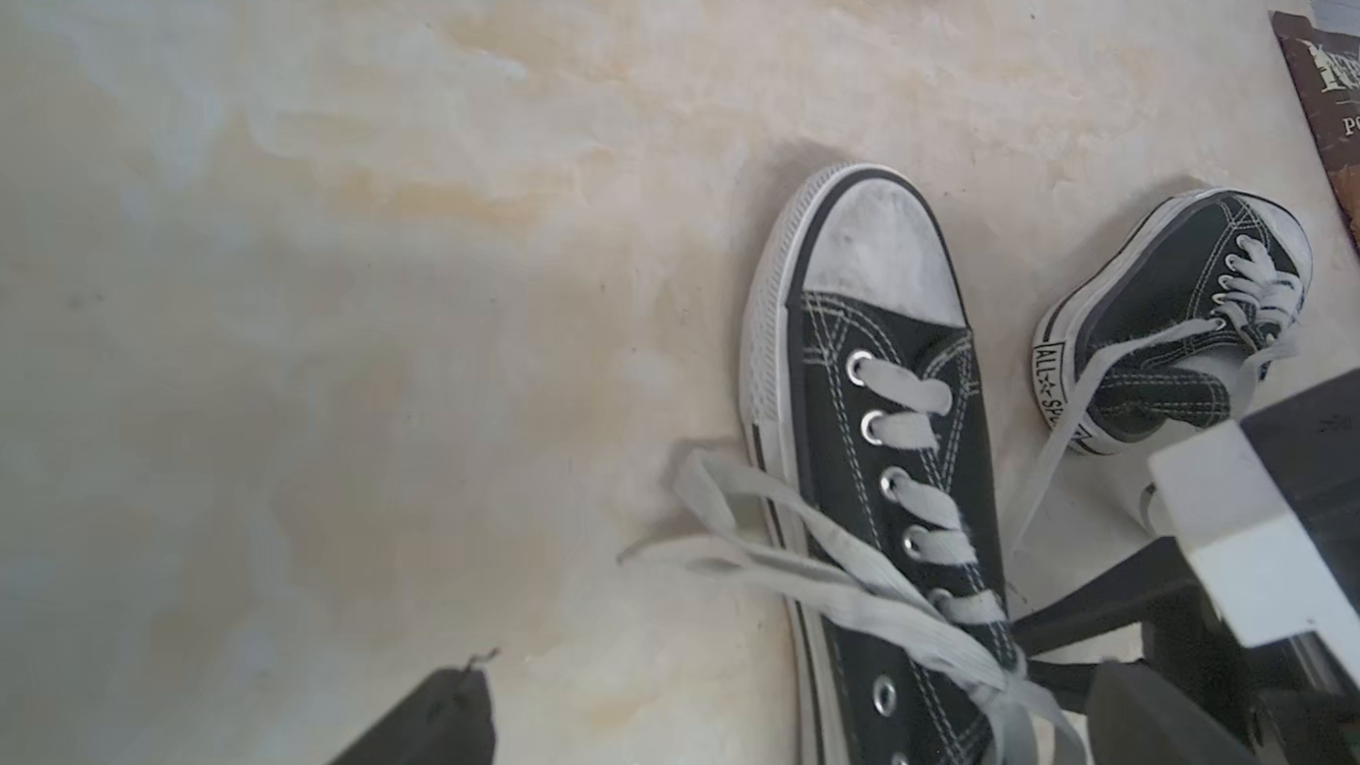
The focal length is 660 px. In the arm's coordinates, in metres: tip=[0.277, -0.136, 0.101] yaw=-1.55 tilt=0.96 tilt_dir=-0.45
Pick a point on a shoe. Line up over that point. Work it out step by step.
Shoe: pixel (862, 402)
Going straight down, the gripper lands at: (579, 636)
Error right in the picture ≈ 0.063 m
Error up in the picture ≈ 0.056 m
Picture right, in the arm's axes = (cos(yaw), sin(yaw)) = (cos(-1.55), sin(-1.55)) = (0.021, -1.000)
Picture up, in the arm's axes = (-sin(yaw), cos(yaw)) = (1.000, 0.021)
Move = error right × picture right + error up × picture up = 0.063 × (0.021, -1.000) + 0.056 × (1.000, 0.021) = (0.057, -0.062) m
New position = tip + move = (0.277, -0.136) + (0.057, -0.062) = (0.334, -0.198) m
Length of the move = √(0.057² + (-0.062)²) = 0.084 m
Lined up already (within 0.02 m)? 0.084 ≥ 0.02, so no
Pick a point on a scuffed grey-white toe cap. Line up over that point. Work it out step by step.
Scuffed grey-white toe cap: pixel (876, 259)
Going straight down, the gripper lands at: (579, 636)
Error right in the picture ≈ 0.073 m
Error up in the picture ≈ 0.100 m
Picture right, in the arm's axes = (cos(yaw), sin(yaw)) = (cos(-1.55), sin(-1.55)) = (0.021, -1.000)
Picture up, in the arm's axes = (-sin(yaw), cos(yaw)) = (1.000, 0.021)
Move = error right × picture right + error up × picture up = 0.073 × (0.021, -1.000) + 0.100 × (1.000, 0.021) = (0.102, -0.071) m
New position = tip + move = (0.277, -0.136) + (0.102, -0.071) = (0.379, -0.207) m
Length of the move = √(0.102² + (-0.071)²) = 0.124 m
Lined up already (within 0.02 m)? 0.124 ≥ 0.02, so no
